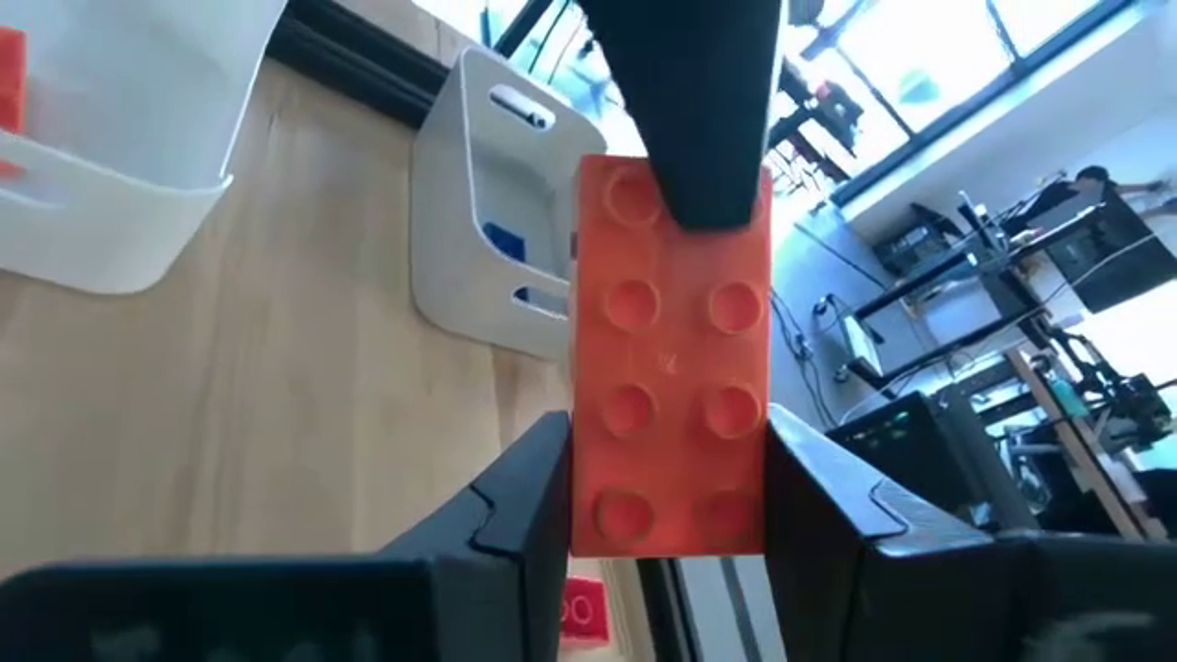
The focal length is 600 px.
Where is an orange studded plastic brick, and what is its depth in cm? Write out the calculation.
Position in the image: (670, 350)
Edges: (666, 556), (673, 222)
Apparent span = sqrt((673 - 666)**2 + (556 - 222)**2) = 334 px
Actual span ~ 5.2 cm
Distance from the camera = focal length * actual span / apparent span = 600 * 5.2 / 334 = 9.3 cm
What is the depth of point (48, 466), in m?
0.211
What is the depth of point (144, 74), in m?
0.321
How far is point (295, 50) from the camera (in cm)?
40.1
